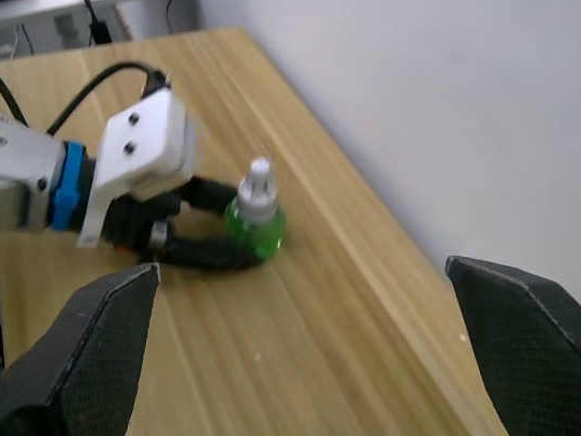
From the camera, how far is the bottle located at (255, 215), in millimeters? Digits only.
292

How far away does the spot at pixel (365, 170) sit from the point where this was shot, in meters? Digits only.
0.406

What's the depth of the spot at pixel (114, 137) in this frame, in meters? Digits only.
0.232

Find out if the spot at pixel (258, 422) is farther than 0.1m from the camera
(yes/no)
Yes

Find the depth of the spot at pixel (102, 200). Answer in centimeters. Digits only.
22.9

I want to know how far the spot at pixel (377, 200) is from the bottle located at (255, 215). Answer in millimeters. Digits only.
112

